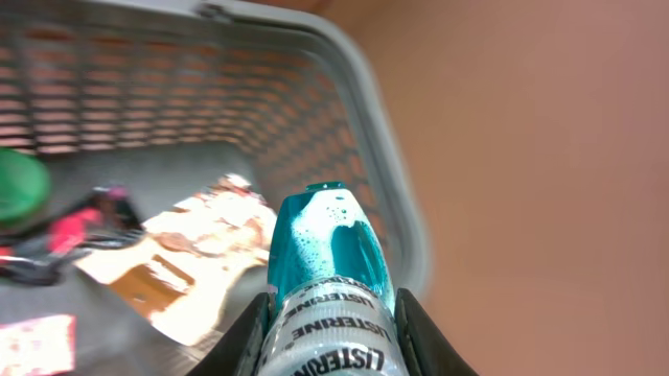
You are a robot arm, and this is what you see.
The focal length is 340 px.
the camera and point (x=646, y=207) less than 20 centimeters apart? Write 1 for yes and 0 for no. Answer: 0
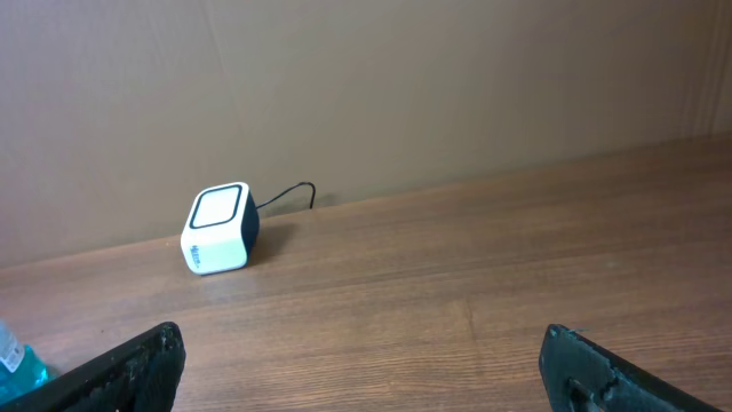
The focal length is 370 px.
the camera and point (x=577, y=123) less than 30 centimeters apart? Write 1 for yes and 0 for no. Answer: 0
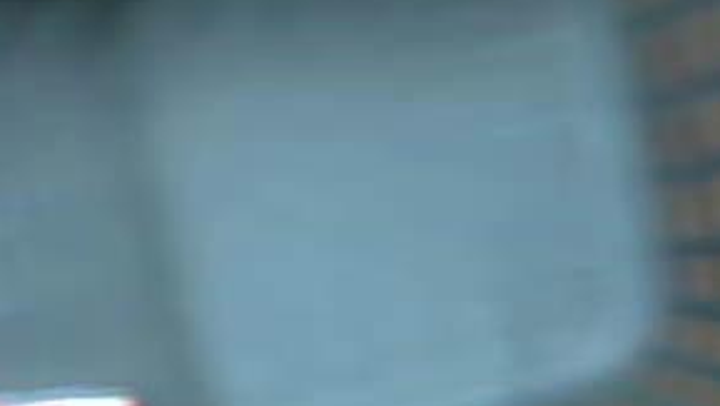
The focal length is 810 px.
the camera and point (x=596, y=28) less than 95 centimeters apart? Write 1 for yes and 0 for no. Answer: 1
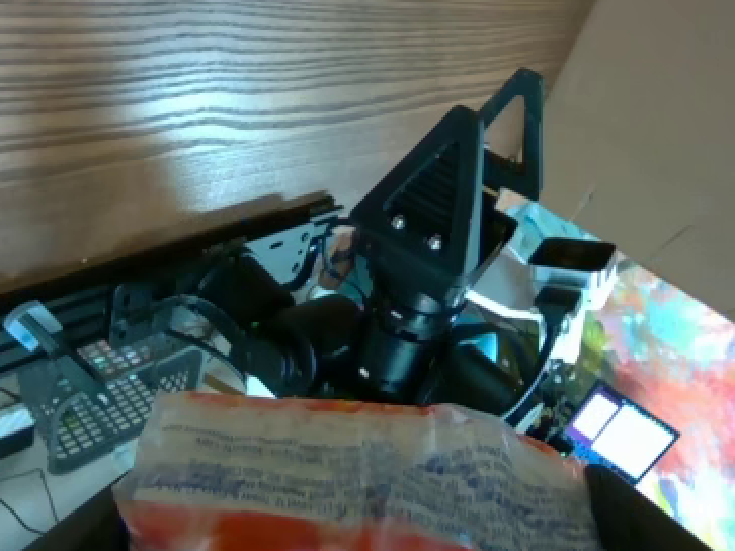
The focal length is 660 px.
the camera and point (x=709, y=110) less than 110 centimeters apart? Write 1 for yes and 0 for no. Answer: 1
